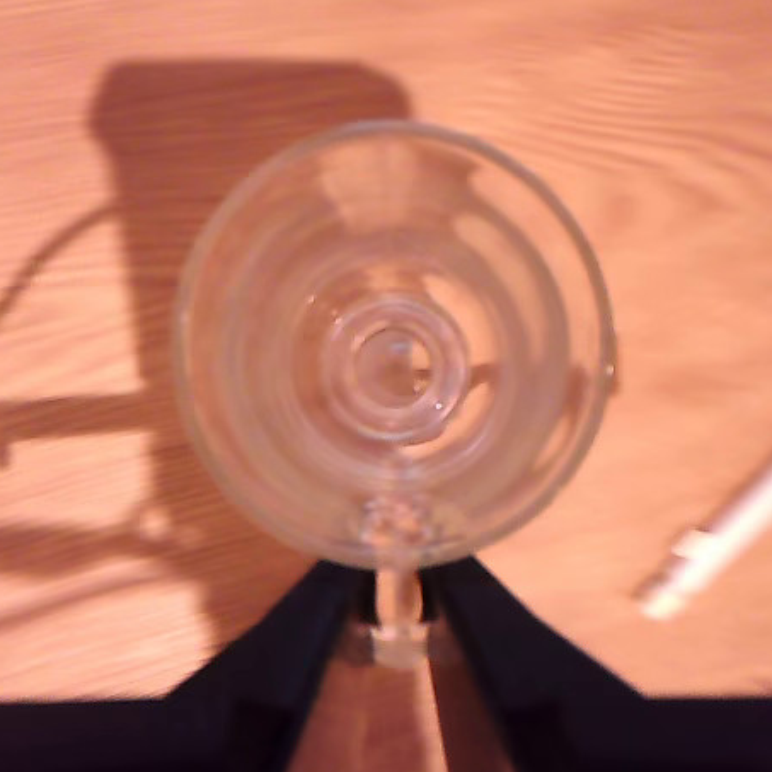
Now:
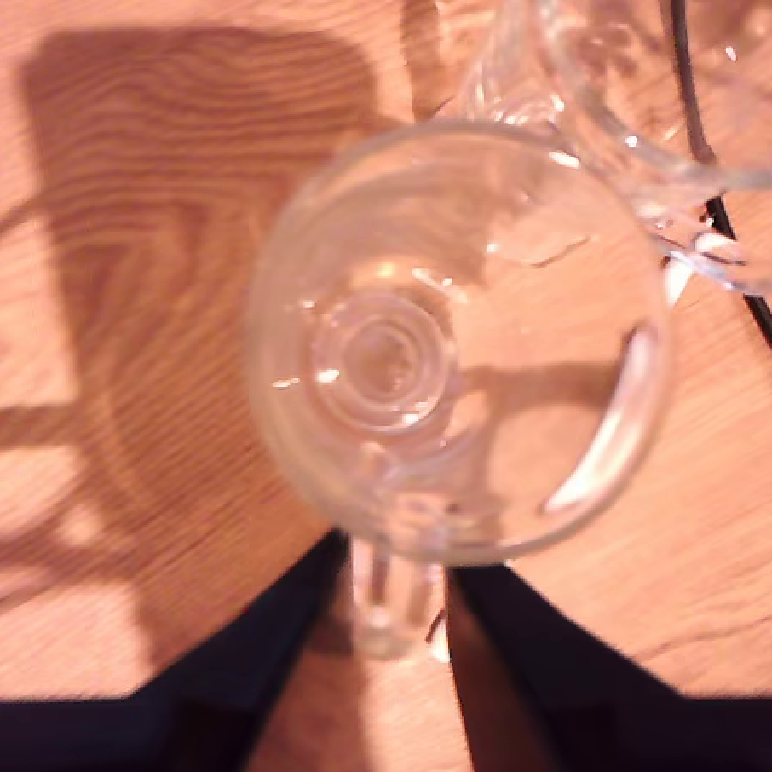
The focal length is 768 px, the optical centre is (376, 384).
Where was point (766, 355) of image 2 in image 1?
out of view
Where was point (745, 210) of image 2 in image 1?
out of view
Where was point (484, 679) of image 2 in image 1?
on the gripper
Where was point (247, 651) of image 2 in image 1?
on the gripper
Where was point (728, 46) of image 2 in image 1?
out of view
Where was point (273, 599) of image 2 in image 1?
on the gripper
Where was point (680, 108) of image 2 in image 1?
out of view
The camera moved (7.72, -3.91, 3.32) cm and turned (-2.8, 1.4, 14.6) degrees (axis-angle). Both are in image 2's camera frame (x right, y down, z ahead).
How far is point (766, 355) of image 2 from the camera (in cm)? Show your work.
Match in image 1: out of view, so can't triangulate
Depth by eye ~ 23.6 cm
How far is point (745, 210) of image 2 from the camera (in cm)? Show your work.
Match in image 1: out of view, so can't triangulate
Depth by eye ~ 23.6 cm
